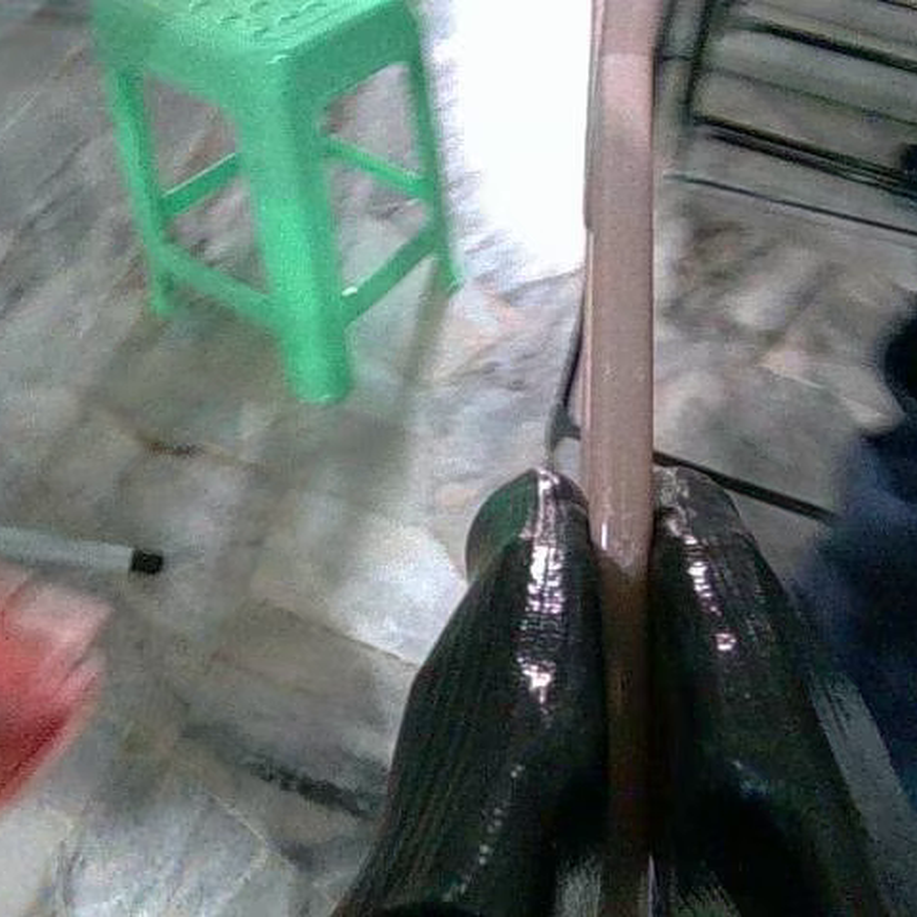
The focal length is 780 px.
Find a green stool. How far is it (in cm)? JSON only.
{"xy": [270, 62], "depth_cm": 66.1}
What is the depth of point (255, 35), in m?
0.676
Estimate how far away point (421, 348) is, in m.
0.999
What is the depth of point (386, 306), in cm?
103.4
